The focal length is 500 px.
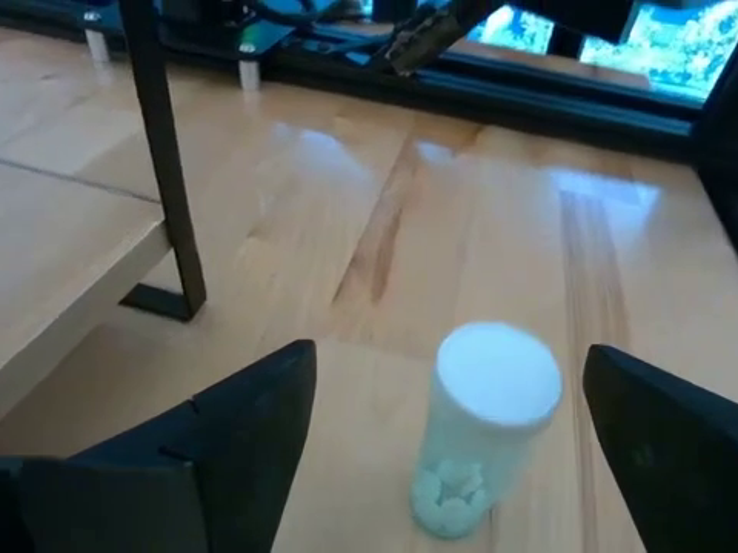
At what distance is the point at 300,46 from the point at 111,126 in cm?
13.3

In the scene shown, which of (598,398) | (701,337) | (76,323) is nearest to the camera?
(598,398)

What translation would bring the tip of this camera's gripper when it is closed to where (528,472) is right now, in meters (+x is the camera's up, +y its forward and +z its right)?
(-0.040, 0.040, 0.030)

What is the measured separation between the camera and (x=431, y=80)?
1.073 ft

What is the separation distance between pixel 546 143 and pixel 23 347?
0.986ft

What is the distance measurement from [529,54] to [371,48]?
0.651 ft

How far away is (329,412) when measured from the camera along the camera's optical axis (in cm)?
16.0

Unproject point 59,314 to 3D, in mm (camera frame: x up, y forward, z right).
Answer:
(-9, 124, -74)

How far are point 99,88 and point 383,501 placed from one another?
1.005 ft

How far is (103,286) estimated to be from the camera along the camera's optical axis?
136 millimetres

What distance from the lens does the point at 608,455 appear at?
0.091 meters

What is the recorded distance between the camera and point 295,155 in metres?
0.280

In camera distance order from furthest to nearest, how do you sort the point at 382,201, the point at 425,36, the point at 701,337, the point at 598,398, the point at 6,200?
the point at 425,36
the point at 382,201
the point at 701,337
the point at 6,200
the point at 598,398

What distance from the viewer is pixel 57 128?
28.0 centimetres

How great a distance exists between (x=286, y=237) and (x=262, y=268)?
0.074ft

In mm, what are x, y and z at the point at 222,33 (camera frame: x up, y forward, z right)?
(162, 338, -97)

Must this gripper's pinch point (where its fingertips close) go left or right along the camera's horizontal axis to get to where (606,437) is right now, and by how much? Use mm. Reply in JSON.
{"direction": "right", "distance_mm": 27}

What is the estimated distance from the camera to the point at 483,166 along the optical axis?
288 millimetres

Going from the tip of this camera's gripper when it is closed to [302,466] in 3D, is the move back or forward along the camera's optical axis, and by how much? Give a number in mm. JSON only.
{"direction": "forward", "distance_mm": 37}

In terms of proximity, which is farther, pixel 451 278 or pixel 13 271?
pixel 451 278

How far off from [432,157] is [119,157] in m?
0.168

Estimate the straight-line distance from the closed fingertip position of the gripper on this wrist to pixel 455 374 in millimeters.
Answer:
9

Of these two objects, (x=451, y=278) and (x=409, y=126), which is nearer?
(x=451, y=278)

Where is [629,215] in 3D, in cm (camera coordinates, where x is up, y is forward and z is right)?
(3.3, 26.3, 14.4)

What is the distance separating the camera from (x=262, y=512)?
0.249 ft

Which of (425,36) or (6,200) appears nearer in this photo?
(6,200)

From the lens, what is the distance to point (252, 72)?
33.0 centimetres
